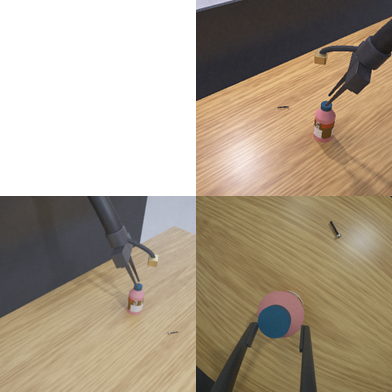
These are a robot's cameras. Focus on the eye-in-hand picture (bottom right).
**How long would a straight line from the bottle at 279,315 to the bolt at 335,230 be?
A: 192 mm B: 344 mm**
A

**For my depth test, please say which of the bolt at 335,230 and the bottle at 279,315 is the farther object.
A: the bolt B: the bottle**
A

**How far is pixel 216,299 from where the picture was taken?
A: 163 mm B: 239 mm C: 352 mm**
B

**Does pixel 210,279 lie farther from the camera than pixel 279,322?
A: No B: Yes**
B

**depth from camera for pixel 276,344
A: 234 mm B: 1322 mm C: 743 mm D: 417 mm**
A

**How far is pixel 334,210 away from pixel 216,299?
A: 299 mm B: 537 mm**
A

**I want to know how far pixel 317,331 is from the camera.
A: 228 mm B: 163 mm**
A

